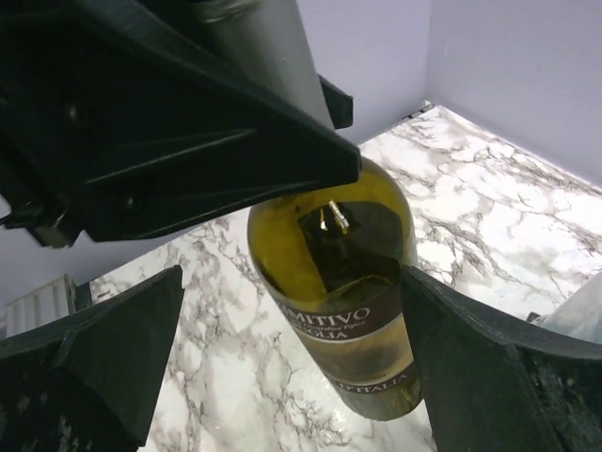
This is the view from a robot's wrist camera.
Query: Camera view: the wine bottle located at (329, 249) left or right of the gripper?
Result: right
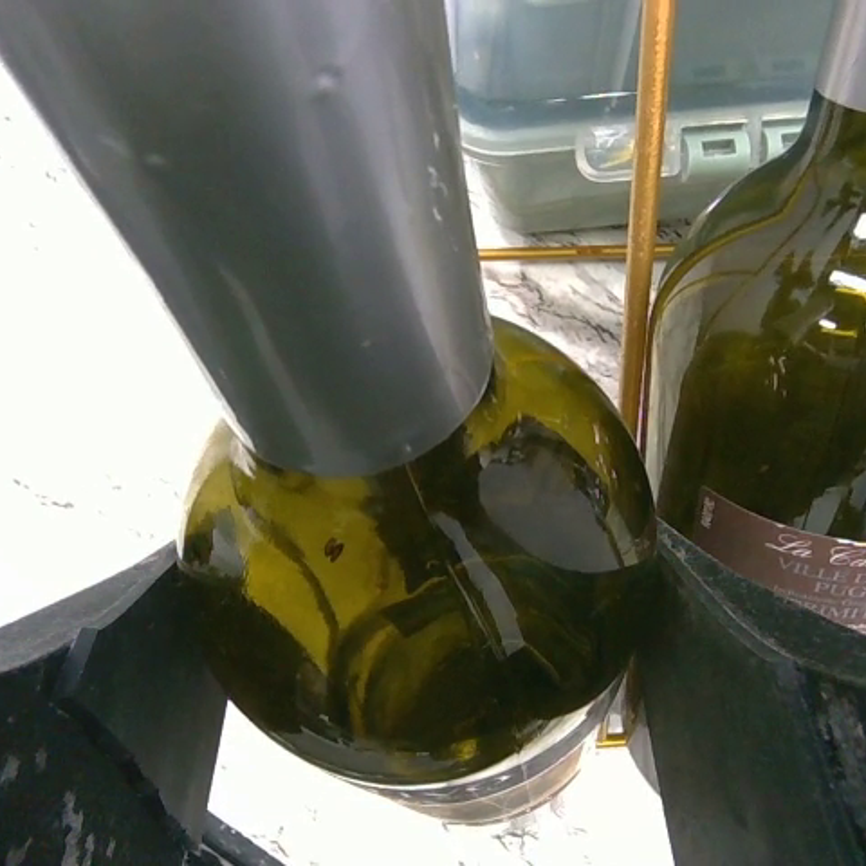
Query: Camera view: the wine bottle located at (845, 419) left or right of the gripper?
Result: right
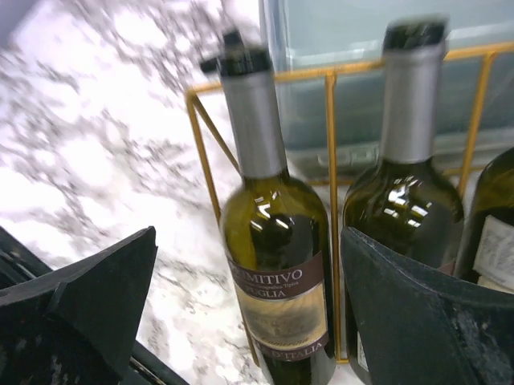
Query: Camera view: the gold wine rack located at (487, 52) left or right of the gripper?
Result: right
